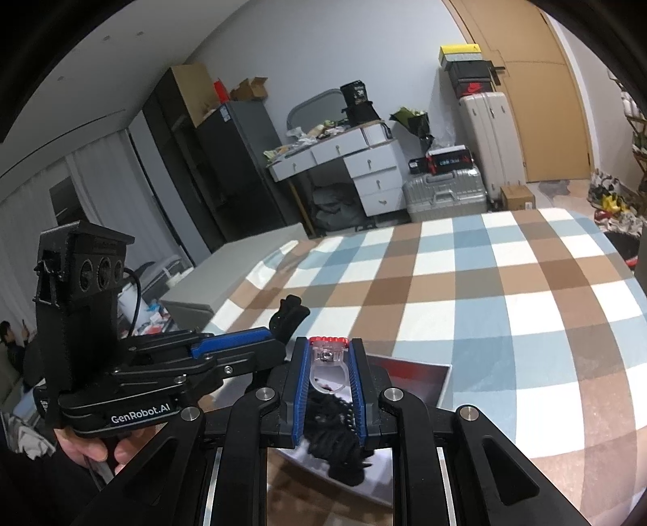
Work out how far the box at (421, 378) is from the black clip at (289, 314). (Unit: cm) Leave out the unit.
10.6

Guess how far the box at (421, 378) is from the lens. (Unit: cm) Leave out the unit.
16.5

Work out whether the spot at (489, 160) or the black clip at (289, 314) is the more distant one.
spot at (489, 160)

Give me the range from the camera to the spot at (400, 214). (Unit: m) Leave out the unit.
1.645

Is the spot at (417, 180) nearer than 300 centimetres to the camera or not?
yes

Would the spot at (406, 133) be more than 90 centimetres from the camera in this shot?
yes

